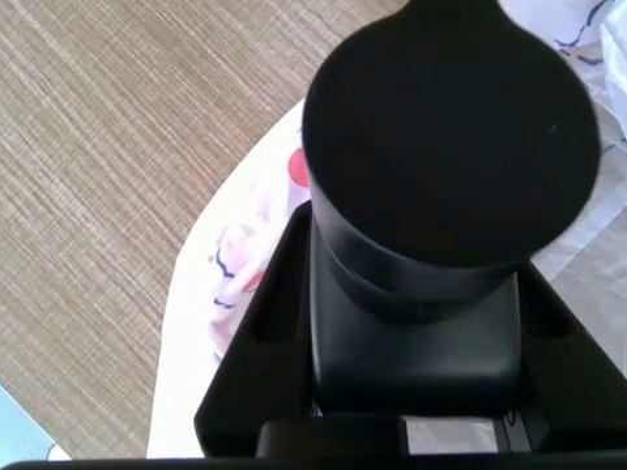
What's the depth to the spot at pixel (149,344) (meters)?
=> Depth: 0.205 meters.
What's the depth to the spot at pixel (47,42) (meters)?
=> Depth: 0.206 meters.
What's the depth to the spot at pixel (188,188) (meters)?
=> Depth: 0.199 meters.
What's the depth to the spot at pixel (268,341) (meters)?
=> Depth: 0.084 meters.
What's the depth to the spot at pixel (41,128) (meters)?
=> Depth: 0.208 meters.
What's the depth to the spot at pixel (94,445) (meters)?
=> Depth: 0.211 meters.
